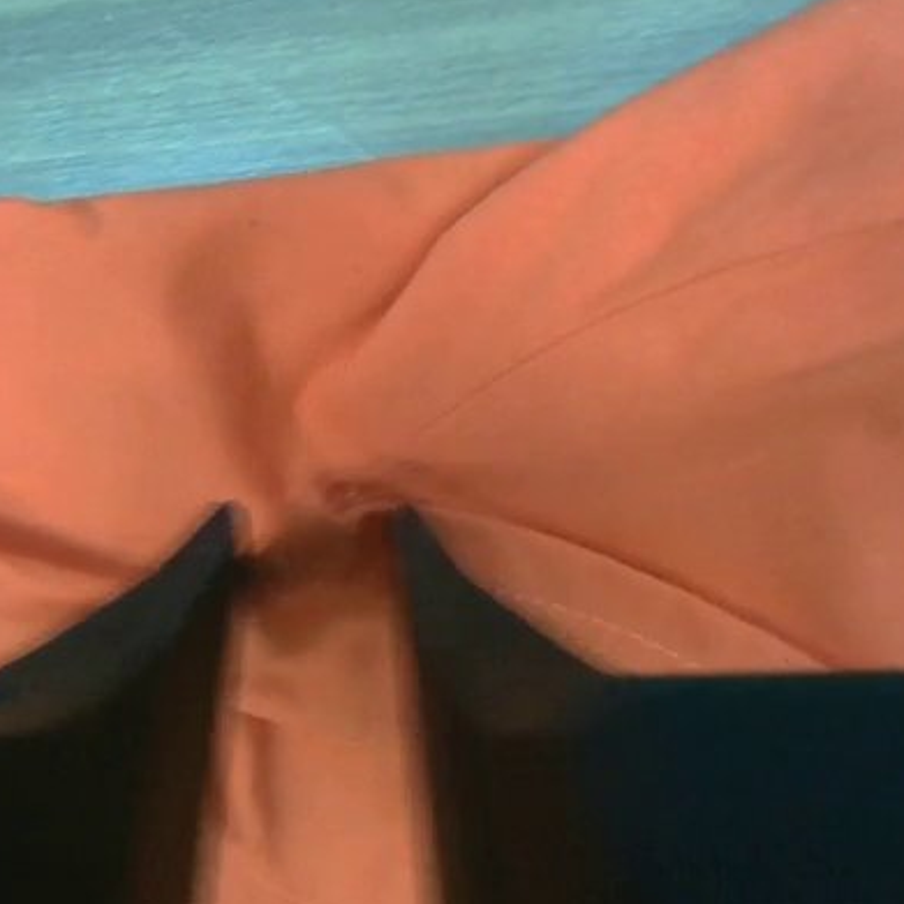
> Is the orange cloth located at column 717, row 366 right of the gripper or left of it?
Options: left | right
right
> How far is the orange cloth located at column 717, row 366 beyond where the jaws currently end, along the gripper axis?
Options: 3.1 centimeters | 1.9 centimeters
1.9 centimeters
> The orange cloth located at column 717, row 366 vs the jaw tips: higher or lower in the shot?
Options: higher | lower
higher
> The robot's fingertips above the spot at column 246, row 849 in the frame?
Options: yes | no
yes
